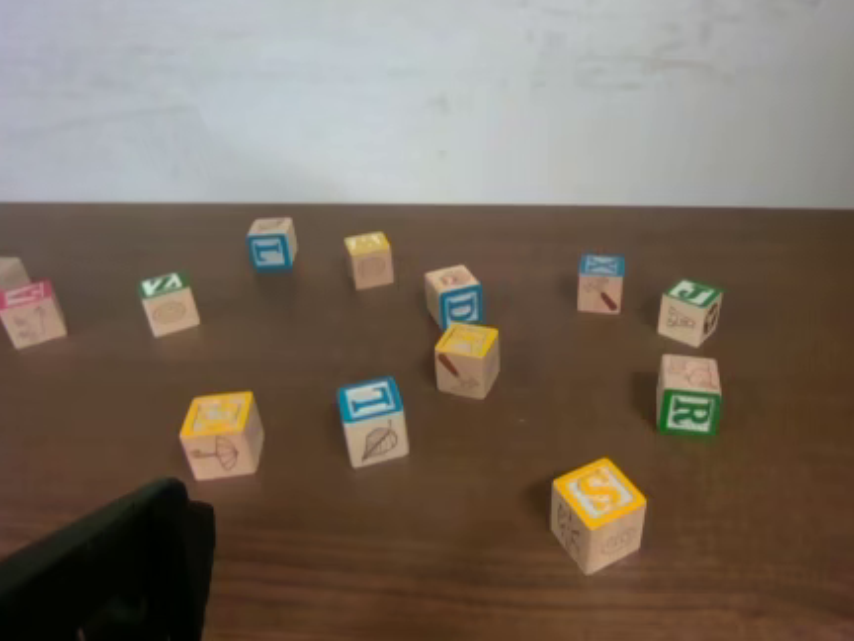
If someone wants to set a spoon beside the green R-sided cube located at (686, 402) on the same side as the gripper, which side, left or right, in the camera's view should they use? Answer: Left.
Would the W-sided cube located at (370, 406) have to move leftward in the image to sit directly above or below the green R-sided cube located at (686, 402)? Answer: No.
